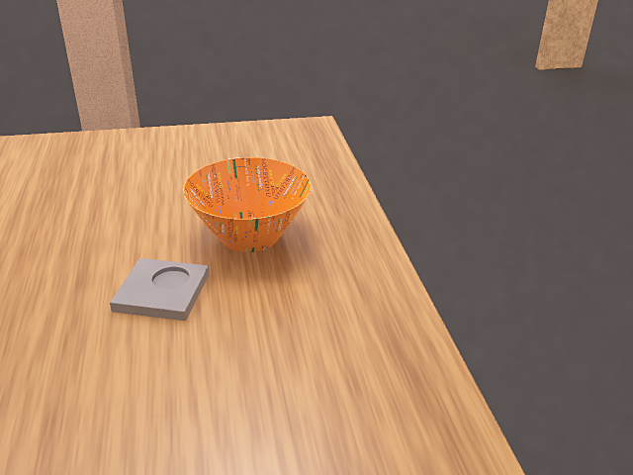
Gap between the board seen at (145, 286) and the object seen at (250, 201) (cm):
3.6 centimeters
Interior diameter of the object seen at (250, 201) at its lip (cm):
13.6 centimeters
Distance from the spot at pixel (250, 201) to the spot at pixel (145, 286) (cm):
18.0 centimeters
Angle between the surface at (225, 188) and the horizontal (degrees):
61 degrees
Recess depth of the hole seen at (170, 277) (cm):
0.5 centimeters
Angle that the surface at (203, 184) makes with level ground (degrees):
63 degrees
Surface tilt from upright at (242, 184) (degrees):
29 degrees
